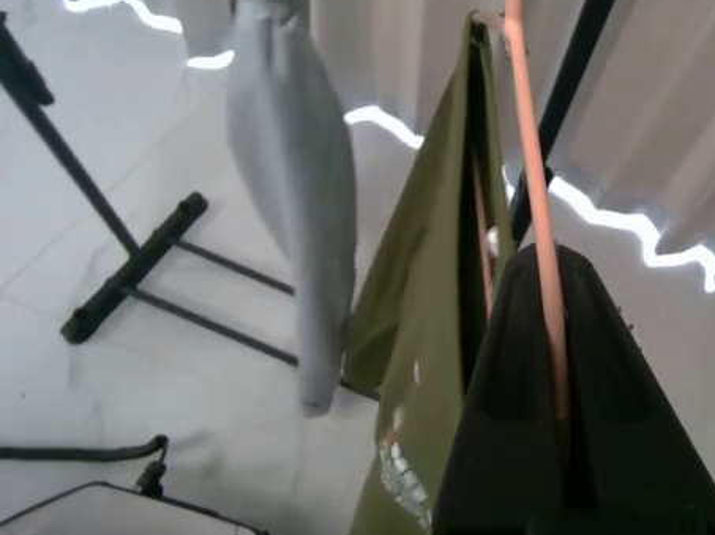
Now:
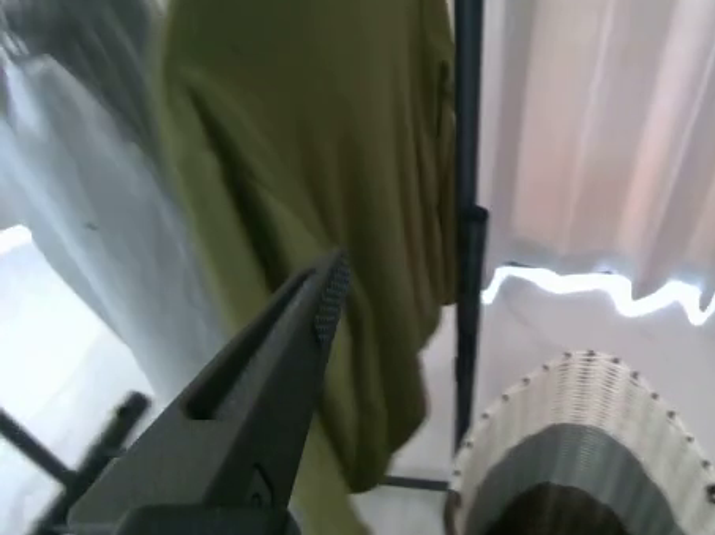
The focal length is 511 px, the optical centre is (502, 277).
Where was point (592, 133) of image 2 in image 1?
[679, 86]
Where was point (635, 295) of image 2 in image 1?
[660, 249]
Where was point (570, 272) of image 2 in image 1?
[608, 208]
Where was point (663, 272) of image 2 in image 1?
[695, 237]
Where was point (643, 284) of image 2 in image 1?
[671, 242]
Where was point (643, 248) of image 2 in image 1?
[684, 209]
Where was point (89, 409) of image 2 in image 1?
[156, 198]
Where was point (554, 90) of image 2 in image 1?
[657, 32]
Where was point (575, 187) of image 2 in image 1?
[643, 131]
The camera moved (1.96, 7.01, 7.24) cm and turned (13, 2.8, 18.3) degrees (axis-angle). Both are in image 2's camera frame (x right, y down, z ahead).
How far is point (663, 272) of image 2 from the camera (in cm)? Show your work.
Same point in image 1: (695, 237)
Lens distortion: small
Corrected for the turn = (695, 237) rotated by (-13, -2.8, -18.3) degrees = (663, 297)
Parallax in y = 297 - 272 = 25 px
Pixels from centre = 297 - 277 = 20 px
Depth = (focal length · move down - pixels from centre · move ahead) / parallax = (511 · 7.01 - 20 · 7.24) / 25 = (3582.11 - 144.8) / 25 = 3437.31 / 25 = 137.5 cm
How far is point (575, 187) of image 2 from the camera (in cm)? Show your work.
Same point in image 1: (643, 131)
Lens distortion: small
Corrected for the turn = (643, 131) rotated by (-13, -2.8, -18.3) degrees = (579, 219)
Parallax in y = 219 - 187 = 32 px
Pixels from centre = 219 - 277 = -58 px
Depth = (focal length · move down - pixels from centre · move ahead) / parallax = (511 · 7.01 - (-58) · 7.24) / 32 = (3582.11 - (-419.92)) / 32 = 4002.03 / 32 = 125.1 cm
